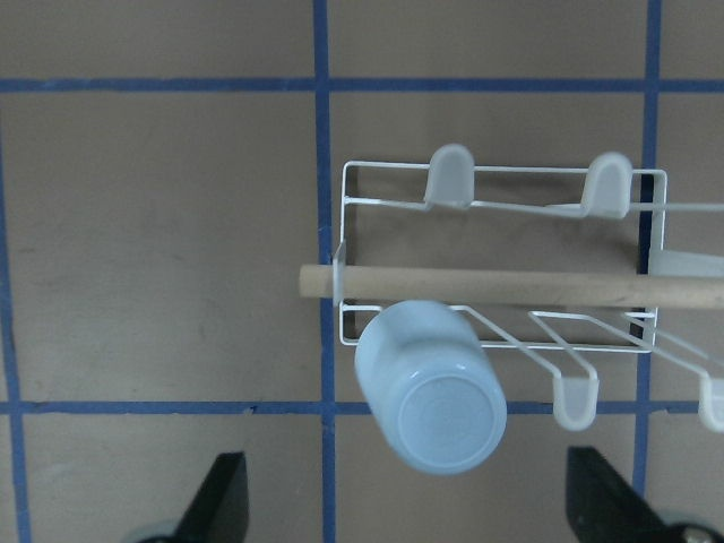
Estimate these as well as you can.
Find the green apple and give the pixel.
I can't find the green apple in this picture.
